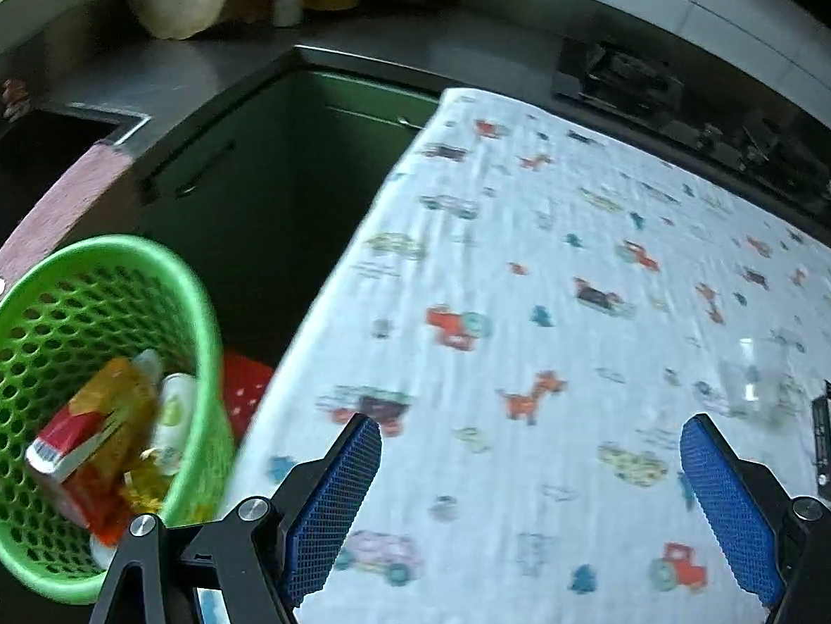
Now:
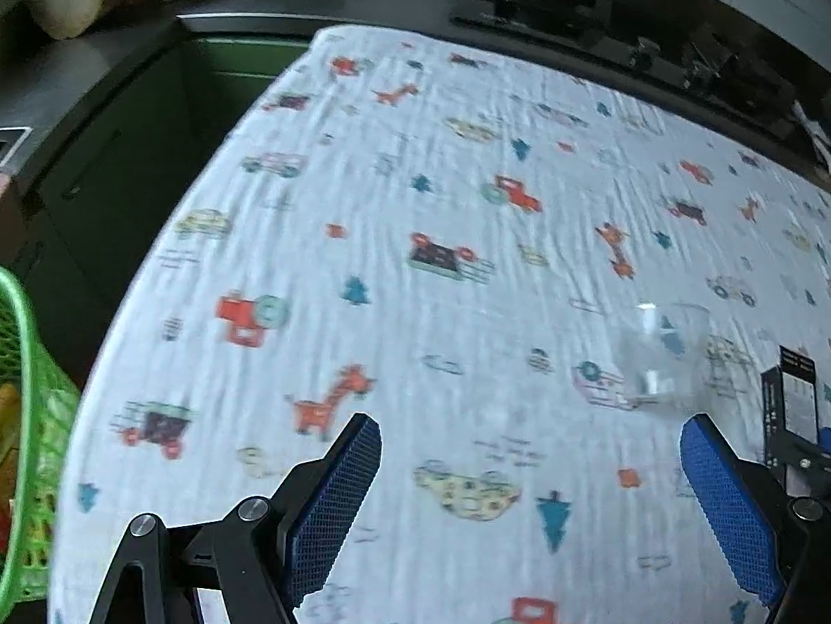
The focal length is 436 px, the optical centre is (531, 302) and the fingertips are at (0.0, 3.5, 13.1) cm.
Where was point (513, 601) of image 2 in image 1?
[665, 545]
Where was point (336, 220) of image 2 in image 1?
[516, 260]
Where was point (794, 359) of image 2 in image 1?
out of view
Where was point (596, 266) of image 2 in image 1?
[699, 314]
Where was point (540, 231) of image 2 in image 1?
[660, 286]
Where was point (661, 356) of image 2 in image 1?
[747, 382]
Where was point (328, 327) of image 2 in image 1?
[525, 341]
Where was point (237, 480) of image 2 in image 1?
[457, 454]
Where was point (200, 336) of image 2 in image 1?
[412, 337]
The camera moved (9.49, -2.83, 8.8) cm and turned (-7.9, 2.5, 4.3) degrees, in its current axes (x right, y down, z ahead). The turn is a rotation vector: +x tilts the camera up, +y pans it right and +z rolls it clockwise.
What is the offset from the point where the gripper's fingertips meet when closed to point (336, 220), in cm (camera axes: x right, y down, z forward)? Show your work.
Same point in image 1: (516, 260)
Lens distortion: too large to triangulate
Depth by eye ~ 26.1 cm
Right of the camera ~ -12.8 cm
Down from the camera ~ -5.4 cm
Offset = (right, down, depth) - fingertips = (-12.8, -5.4, 26.1) - (0.0, 3.5, 13.1) = (-12.8, -8.9, 13.0) cm
Between the fingers? no
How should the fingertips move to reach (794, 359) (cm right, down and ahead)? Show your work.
Same point in image 1: out of view, so can't triangulate
Depth by eye ~ 29.4 cm
Right of the camera ~ 20.6 cm
Down from the camera ~ 4.5 cm
Offset = (right, down, depth) - fingertips = (20.6, 4.5, 29.4) - (0.0, 3.5, 13.1) = (20.6, 1.0, 16.3) cm
Between the fingers? no
